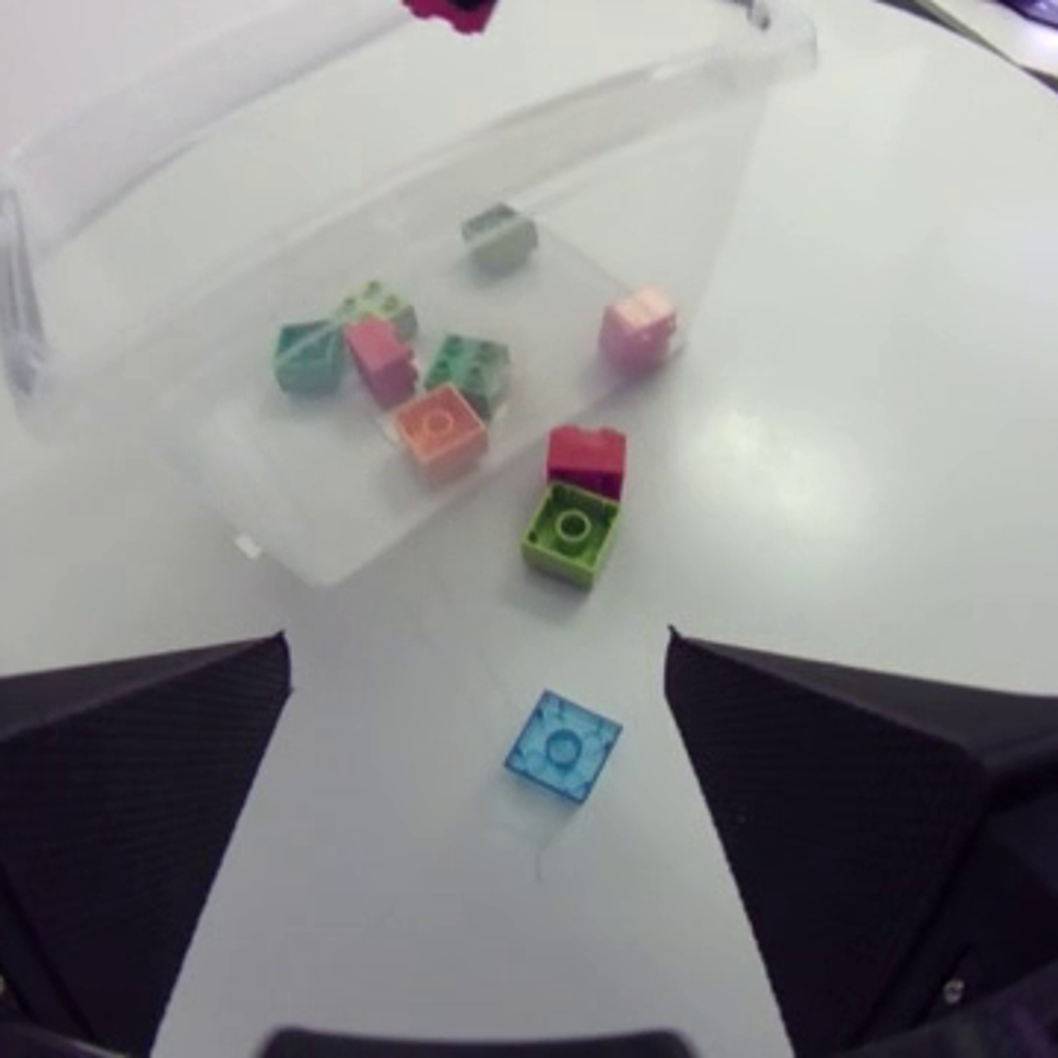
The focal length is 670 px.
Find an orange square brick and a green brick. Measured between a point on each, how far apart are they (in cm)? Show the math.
Orange square brick: at (439, 424), depth ~ 24.0 cm
Green brick: at (571, 530), depth ~ 27.0 cm
Gap across the image ~ 6.6 cm
Depth gap = 27.0 - 24.0 = 3.0 cm
Total distance = sqrt(gap across the image**2 + depth gap**2) = sqrt(6.6**2 + 3.0**2) = 7.2 cm
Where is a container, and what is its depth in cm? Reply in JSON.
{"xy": [336, 157], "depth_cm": 29.5}
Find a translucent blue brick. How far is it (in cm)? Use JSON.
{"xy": [565, 745], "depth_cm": 22.0}
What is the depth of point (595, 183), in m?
0.188
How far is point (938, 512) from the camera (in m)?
0.264
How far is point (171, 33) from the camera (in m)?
0.445
